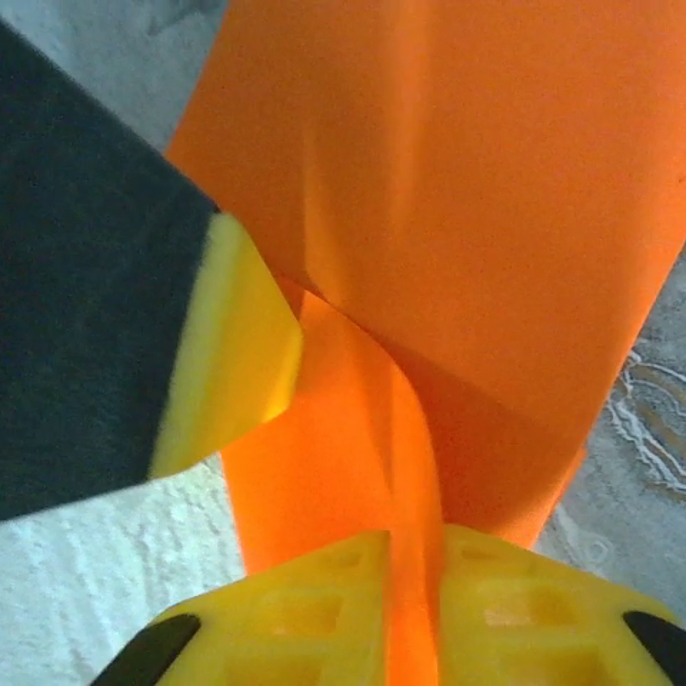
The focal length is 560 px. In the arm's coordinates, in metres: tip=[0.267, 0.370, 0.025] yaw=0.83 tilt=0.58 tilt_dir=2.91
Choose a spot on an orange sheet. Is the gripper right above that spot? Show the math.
Orange sheet: pixel (482, 172)
Where the gripper would land: (412, 554)
Offset right in the picture ~ 0.013 m
Offset up in the picture ~ 0.065 m
Picture right, in the arm's axes = (cos(yaw), sin(yaw)) = (cos(0.83), sin(0.83)) = (0.675, 0.738)
Picture up, in the arm's axes = (-sin(yaw), cos(yaw)) = (-0.738, 0.675)
Move = offset right * picture right + offset up * picture up = 0.013 * (0.675, 0.738) + 0.065 * (-0.738, 0.675) = (-0.039, 0.053) m
Goal = tip + move = (0.267, 0.370) + (-0.039, 0.053) = (0.228, 0.423) m
Distance to move = sqrt((-0.039)**2 + 0.053**2) = 0.066 m
Lined up (within 0.02 m)? 0.066 >= 0.02, so no
